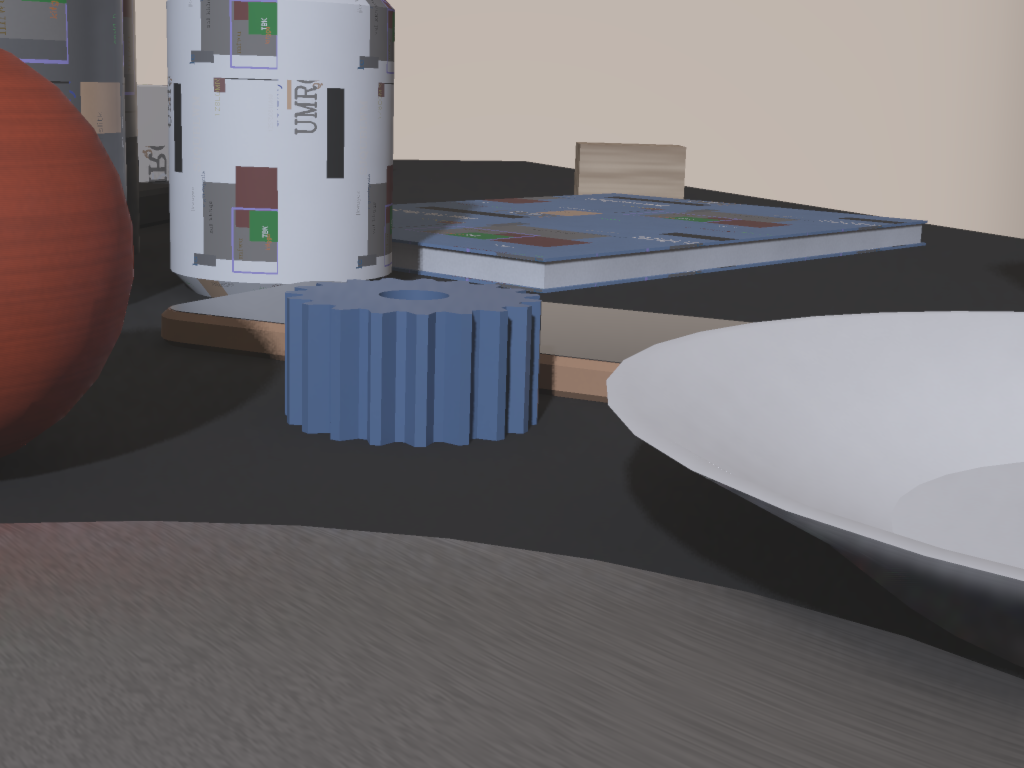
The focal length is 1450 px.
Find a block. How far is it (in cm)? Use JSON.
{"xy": [630, 169], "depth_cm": 74.9}
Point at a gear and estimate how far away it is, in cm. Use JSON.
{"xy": [412, 360], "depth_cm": 24.2}
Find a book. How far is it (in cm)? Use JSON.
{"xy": [621, 239], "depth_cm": 49.5}
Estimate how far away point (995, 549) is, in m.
0.184
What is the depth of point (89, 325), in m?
0.204
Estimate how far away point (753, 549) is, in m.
0.195
